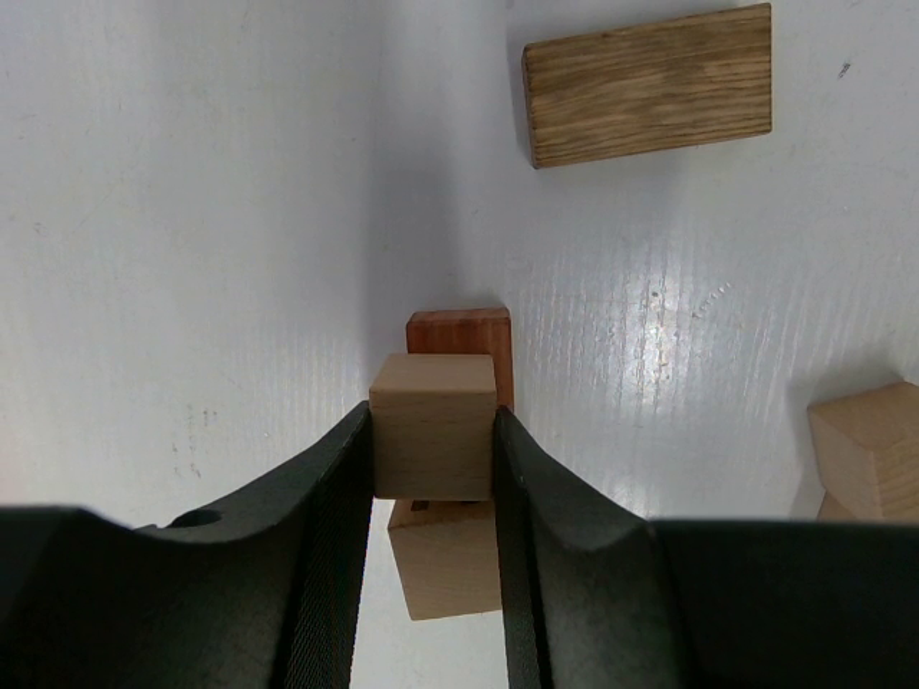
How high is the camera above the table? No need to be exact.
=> 7 inches.
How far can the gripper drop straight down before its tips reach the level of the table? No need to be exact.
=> 1 inch.
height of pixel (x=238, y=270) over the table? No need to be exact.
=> 0 inches.
